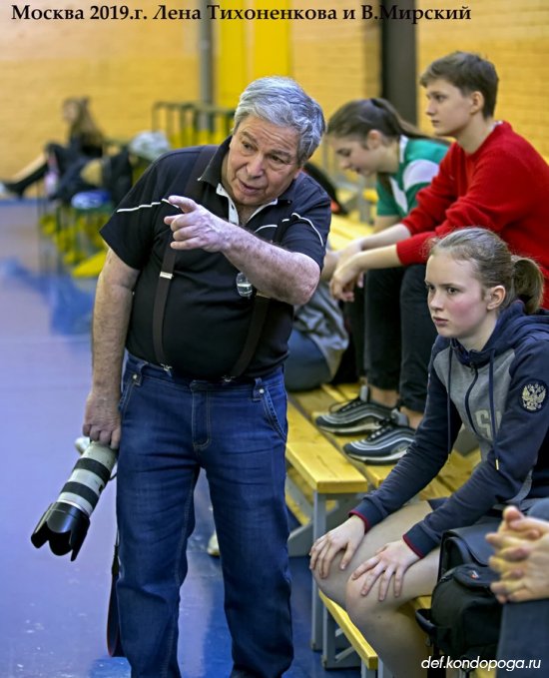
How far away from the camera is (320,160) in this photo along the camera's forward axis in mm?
9625

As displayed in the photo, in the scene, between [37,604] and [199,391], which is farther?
[37,604]

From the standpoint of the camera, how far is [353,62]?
8430mm

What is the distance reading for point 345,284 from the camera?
3721mm

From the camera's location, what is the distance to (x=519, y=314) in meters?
2.64

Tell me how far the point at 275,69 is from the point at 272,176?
807cm

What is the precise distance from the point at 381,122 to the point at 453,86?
57cm

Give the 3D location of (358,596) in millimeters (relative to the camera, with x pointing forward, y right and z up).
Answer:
(2590, 194, -591)

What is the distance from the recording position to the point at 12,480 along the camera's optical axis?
500cm

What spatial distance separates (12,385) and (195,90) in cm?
1007

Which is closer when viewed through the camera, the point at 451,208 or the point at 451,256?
the point at 451,256

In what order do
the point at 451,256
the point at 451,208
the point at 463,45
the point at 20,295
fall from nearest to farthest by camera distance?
the point at 451,256 < the point at 451,208 < the point at 463,45 < the point at 20,295

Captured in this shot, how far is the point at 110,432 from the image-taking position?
9.44 feet

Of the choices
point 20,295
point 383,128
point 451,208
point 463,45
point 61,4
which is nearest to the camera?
point 451,208

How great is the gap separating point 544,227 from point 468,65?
57cm

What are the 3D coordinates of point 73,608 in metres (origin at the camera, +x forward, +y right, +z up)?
(3.76, -0.67, -0.90)

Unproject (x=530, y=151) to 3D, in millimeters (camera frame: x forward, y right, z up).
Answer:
(3367, 764, 560)

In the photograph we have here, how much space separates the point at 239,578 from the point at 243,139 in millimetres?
1113

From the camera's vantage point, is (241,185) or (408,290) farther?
(408,290)

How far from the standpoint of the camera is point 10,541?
432cm

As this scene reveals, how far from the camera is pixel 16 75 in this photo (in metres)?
15.8

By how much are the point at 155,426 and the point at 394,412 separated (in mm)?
1127

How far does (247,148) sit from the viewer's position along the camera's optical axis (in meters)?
2.60
